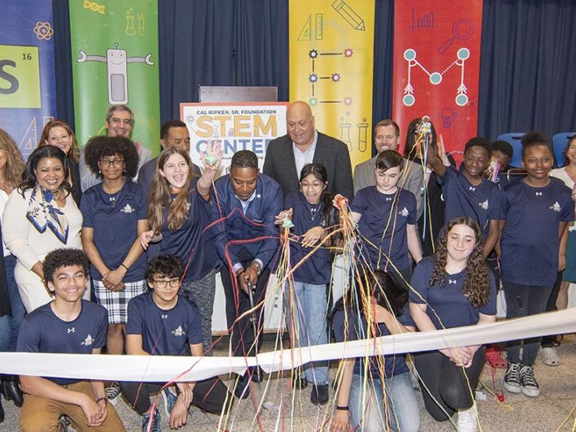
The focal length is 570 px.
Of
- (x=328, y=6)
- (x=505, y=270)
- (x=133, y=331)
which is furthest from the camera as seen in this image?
(x=328, y=6)

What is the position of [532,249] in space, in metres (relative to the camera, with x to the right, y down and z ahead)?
(1.47, 0.20, 3.56)

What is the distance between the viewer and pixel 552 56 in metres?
7.86

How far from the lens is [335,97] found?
6.42m

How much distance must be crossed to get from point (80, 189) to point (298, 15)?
12.3ft

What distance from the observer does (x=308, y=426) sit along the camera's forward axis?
3.07 metres

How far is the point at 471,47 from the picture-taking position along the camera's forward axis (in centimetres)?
667

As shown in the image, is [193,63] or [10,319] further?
[193,63]

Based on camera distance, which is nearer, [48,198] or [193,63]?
[48,198]

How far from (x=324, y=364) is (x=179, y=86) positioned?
4743mm

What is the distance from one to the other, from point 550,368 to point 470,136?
11.3ft

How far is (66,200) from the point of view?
313cm

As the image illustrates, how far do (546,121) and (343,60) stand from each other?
132 inches

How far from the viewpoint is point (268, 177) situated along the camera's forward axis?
3405mm

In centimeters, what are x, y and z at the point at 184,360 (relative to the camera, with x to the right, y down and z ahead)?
(-46, 65, 255)

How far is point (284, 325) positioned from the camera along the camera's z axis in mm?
3555

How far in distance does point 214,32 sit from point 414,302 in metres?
5.08

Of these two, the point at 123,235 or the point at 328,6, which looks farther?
the point at 328,6

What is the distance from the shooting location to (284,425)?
306 cm

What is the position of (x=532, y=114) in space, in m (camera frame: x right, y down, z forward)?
(3.32, -1.39, 8.01)

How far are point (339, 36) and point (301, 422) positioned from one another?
14.9ft

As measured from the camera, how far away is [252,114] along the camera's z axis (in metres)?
4.90

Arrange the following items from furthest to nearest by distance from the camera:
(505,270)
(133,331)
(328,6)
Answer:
1. (328,6)
2. (505,270)
3. (133,331)
